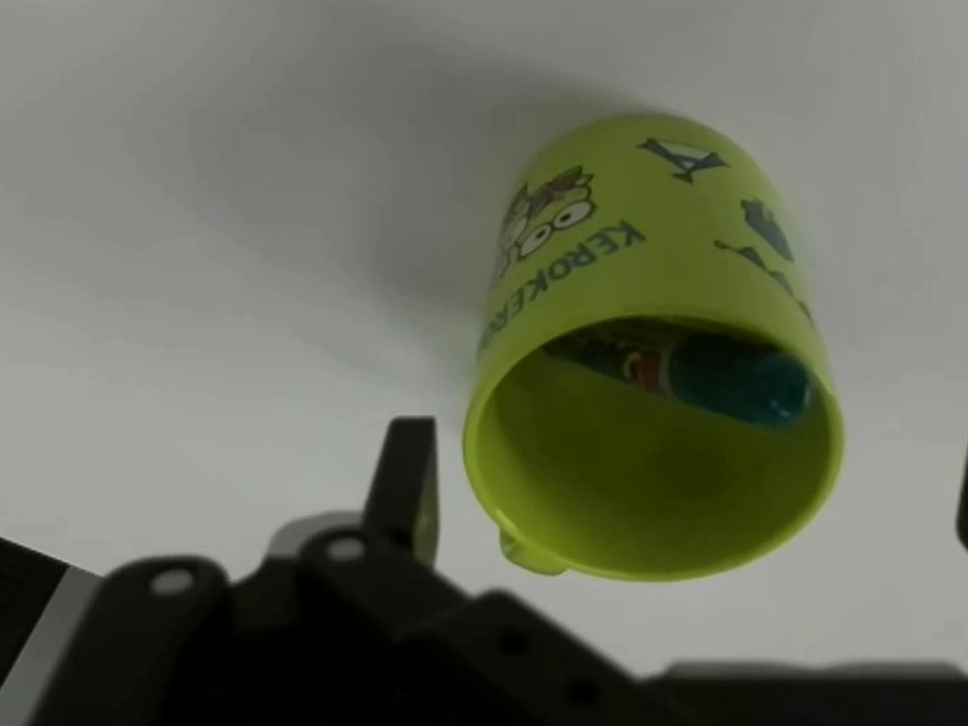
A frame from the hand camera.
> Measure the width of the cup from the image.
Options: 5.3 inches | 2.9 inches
2.9 inches
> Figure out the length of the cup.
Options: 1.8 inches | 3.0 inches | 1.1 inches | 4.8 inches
4.8 inches
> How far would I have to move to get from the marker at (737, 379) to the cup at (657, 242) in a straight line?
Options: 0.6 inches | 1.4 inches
1.4 inches
